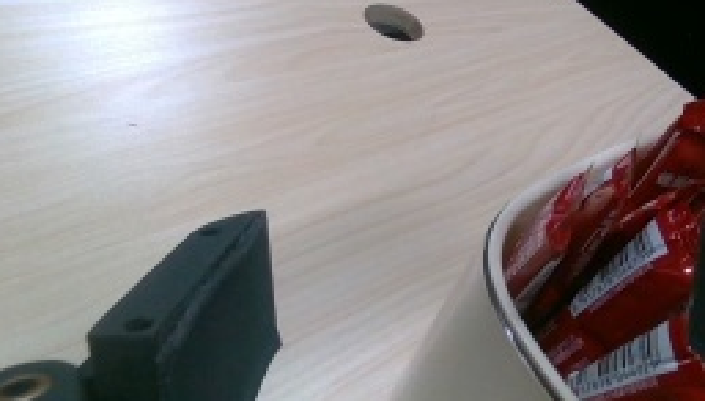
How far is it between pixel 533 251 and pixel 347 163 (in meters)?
0.224

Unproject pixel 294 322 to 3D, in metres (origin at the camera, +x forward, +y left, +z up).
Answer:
(0.273, 0.025, -0.055)

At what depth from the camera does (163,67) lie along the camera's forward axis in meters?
0.364

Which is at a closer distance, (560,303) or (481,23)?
(560,303)

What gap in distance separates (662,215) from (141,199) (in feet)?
0.770

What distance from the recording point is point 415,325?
0.288 metres

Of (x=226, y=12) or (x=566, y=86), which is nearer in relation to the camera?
(x=226, y=12)

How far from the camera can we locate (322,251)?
304 mm

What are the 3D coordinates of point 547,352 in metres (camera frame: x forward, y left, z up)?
(0.171, -0.058, -0.045)

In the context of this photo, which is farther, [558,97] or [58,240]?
[558,97]

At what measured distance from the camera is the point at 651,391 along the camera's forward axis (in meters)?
0.126

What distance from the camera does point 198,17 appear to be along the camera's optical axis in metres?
0.405

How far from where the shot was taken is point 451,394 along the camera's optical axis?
6.36 inches

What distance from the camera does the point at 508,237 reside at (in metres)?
0.150

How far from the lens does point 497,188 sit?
1.220 ft

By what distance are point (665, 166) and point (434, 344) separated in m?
0.093

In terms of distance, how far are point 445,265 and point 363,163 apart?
80 millimetres

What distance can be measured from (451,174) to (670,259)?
23.1 centimetres

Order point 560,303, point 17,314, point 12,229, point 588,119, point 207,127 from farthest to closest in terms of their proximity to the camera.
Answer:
point 588,119, point 207,127, point 12,229, point 17,314, point 560,303

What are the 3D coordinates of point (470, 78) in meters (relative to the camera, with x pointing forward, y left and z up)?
(0.446, -0.091, 0.093)

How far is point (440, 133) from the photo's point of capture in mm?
393

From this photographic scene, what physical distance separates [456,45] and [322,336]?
29.0 cm

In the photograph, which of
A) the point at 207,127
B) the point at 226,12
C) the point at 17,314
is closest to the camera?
the point at 17,314
